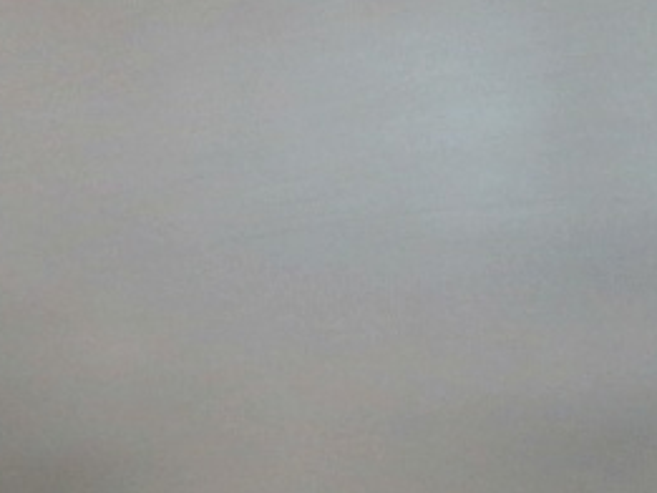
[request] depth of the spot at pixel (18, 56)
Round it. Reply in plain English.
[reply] The distance from the camera to the spot at pixel (18, 56) is 37 cm.
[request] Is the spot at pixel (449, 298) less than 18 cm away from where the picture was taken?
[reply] No.
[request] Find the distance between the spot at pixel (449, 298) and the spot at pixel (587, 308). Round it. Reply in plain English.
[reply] Going straight from the spot at pixel (449, 298) to the spot at pixel (587, 308) covers 6 cm.
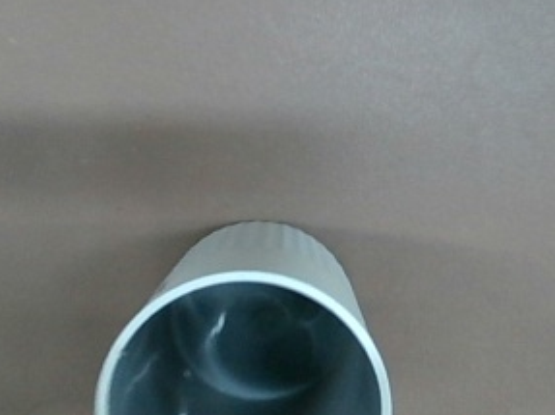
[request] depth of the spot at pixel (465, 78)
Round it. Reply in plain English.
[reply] The distance from the camera to the spot at pixel (465, 78) is 28 cm.
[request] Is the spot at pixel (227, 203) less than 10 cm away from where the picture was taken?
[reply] No.
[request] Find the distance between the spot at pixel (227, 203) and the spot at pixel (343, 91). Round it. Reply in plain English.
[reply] Going straight from the spot at pixel (227, 203) to the spot at pixel (343, 91) covers 6 cm.
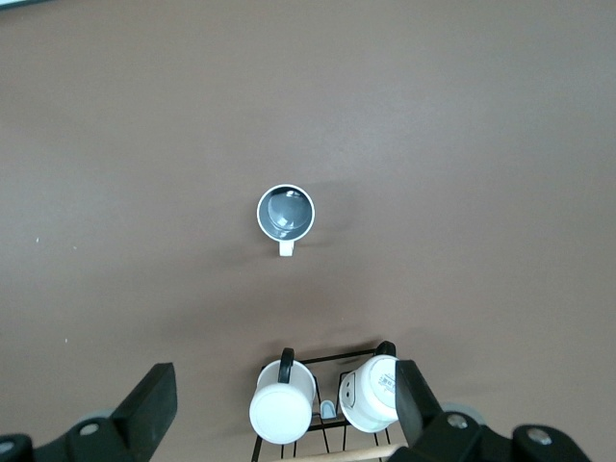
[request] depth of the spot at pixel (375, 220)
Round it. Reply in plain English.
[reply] The distance from the camera to the spot at pixel (375, 220) is 62 cm.
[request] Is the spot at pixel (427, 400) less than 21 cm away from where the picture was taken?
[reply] Yes.
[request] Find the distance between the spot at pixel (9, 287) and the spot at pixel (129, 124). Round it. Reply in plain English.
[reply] Going straight from the spot at pixel (9, 287) to the spot at pixel (129, 124) covers 36 cm.
